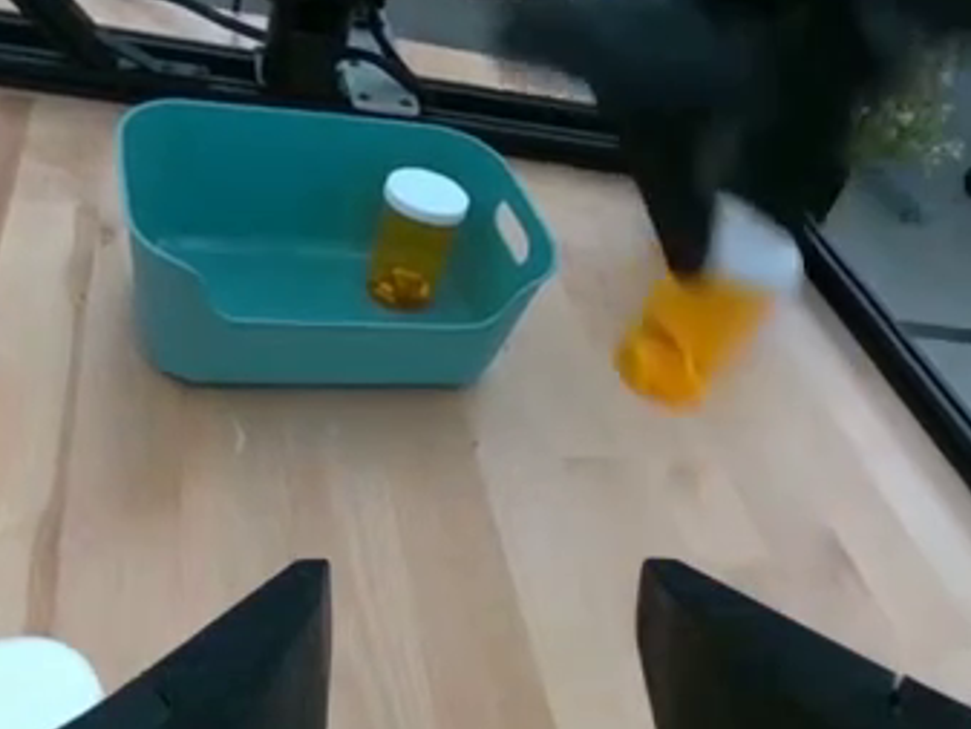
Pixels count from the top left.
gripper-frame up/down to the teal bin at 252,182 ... 0.2 in up
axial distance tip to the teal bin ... 16.5 in
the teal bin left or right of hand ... left
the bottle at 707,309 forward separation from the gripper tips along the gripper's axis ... 8.8 in
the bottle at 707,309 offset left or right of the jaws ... 3.9 in right
